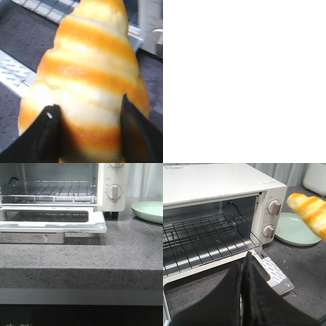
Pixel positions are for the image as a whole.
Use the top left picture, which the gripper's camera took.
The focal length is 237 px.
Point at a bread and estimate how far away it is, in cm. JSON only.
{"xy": [89, 82], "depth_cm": 11.8}
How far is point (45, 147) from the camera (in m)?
0.085
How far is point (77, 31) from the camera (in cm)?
13.3
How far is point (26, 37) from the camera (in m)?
0.421
